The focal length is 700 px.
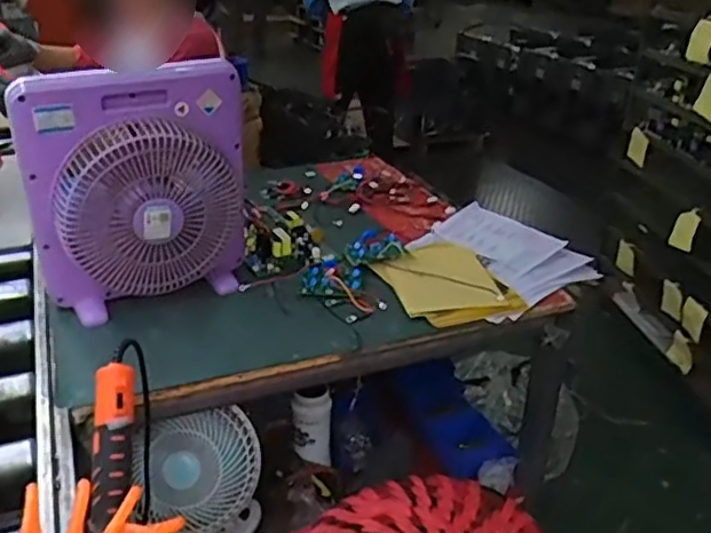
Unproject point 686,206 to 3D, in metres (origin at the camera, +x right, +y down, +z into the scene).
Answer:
(0.882, -0.160, 1.891)

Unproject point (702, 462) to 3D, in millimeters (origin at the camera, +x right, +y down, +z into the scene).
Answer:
(899, 509, 1839)

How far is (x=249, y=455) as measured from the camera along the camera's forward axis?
1031mm

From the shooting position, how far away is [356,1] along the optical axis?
2.54m

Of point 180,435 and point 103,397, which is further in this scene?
point 180,435

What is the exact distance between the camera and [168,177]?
3.123ft

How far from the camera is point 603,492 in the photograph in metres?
1.81

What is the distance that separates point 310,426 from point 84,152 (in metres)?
0.64

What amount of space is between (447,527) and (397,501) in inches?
2.94

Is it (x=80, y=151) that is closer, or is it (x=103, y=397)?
(x=103, y=397)

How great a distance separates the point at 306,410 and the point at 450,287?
367mm

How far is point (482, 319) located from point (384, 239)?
245 millimetres

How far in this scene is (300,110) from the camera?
2565 millimetres

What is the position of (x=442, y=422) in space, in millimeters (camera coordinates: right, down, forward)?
(170, 306, 1372)

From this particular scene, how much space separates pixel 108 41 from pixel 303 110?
1.01 m

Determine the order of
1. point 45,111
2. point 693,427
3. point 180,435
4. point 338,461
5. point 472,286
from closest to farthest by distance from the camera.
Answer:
point 45,111, point 180,435, point 472,286, point 338,461, point 693,427

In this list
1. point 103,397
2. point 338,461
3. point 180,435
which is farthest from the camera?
point 338,461

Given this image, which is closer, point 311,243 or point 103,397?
point 103,397

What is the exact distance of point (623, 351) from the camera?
83.78 inches

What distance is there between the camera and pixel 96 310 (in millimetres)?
1009

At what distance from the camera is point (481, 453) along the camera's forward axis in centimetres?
132.2

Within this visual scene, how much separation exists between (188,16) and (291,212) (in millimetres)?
582

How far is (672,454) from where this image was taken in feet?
6.15
